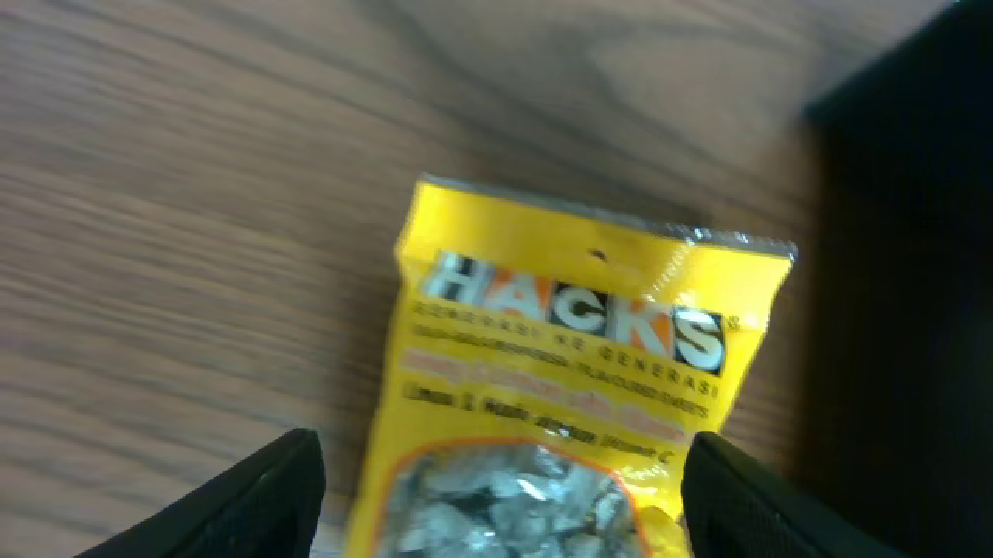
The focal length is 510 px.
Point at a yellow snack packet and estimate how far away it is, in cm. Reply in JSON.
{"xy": [581, 315], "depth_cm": 14.5}
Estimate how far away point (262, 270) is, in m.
0.167
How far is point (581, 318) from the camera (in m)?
0.145
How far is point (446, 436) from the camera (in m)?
0.134
